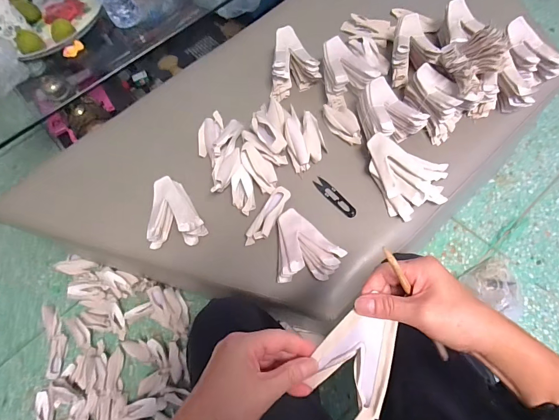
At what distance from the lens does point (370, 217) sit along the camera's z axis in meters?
0.58

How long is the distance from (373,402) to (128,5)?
94.3 centimetres

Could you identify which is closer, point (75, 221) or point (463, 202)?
point (75, 221)

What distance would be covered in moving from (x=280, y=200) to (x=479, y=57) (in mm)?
416

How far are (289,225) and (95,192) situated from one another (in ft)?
1.50

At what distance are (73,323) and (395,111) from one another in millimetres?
928

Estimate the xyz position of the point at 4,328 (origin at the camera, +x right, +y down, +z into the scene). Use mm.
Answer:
(-711, 310, 989)

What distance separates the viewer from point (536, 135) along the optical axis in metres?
1.00

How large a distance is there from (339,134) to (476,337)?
0.48m

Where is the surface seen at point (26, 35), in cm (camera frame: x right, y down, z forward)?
(-54.9, -38.2, 82.3)

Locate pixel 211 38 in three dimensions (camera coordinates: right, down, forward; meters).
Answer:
(-0.261, -0.674, 1.401)

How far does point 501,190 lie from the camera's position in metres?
0.94

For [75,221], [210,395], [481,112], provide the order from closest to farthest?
[210,395]
[481,112]
[75,221]

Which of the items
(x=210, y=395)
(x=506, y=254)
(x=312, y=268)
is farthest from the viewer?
(x=506, y=254)

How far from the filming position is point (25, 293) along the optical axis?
1.02 m

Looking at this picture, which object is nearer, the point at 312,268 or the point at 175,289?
the point at 312,268

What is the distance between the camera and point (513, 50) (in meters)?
0.61

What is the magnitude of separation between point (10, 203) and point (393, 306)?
2.641 ft

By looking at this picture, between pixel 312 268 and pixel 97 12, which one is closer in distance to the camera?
pixel 312 268

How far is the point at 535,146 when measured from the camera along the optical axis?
0.98 metres

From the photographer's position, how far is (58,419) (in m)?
0.86

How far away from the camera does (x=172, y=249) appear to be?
0.63 metres

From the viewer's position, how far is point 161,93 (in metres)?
0.83
